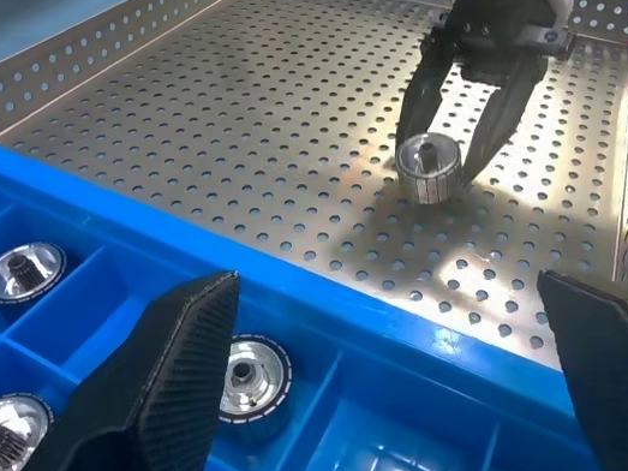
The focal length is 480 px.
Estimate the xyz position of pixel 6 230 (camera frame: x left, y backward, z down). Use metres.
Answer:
(0.141, -0.219, -0.002)

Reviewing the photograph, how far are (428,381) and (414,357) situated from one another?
0.43 inches

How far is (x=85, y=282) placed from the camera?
0.652 ft

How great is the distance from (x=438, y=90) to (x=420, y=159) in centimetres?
5.0

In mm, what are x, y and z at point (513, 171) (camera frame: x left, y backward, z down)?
(-127, -290, -41)

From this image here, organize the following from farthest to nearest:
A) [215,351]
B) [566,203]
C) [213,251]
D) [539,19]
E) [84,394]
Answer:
[566,203]
[539,19]
[213,251]
[215,351]
[84,394]

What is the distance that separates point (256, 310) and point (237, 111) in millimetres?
208

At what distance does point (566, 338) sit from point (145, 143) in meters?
0.293

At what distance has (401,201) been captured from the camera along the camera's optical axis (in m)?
0.275

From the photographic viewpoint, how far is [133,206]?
195 millimetres

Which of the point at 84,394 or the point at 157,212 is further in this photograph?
the point at 157,212

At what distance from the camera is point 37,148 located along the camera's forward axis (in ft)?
1.053

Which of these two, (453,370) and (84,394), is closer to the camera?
(84,394)

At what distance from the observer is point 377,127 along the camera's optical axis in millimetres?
327

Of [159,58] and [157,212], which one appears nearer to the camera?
[157,212]

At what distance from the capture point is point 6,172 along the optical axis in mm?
212

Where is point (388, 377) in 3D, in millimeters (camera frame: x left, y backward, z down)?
(-26, -159, 49)

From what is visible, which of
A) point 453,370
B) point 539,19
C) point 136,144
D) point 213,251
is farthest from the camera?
point 136,144

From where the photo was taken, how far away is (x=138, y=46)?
412 millimetres

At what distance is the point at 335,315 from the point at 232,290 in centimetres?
6.3

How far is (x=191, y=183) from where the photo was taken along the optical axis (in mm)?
290

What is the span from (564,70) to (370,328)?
34.2 cm

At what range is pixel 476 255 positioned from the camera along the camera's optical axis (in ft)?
0.795
